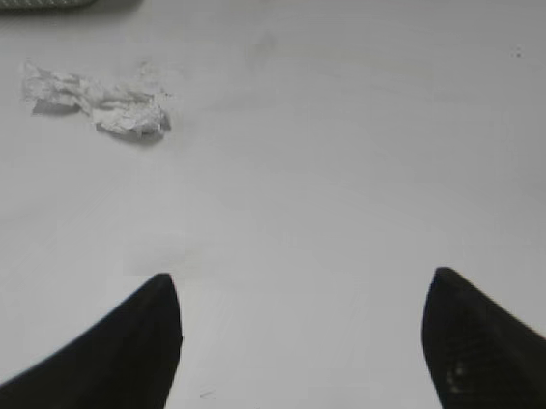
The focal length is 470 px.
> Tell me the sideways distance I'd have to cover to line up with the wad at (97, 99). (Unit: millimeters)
Left: 162 mm.
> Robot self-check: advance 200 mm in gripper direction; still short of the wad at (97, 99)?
Yes.
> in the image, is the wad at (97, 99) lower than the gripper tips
No.
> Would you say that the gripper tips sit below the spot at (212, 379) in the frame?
No.
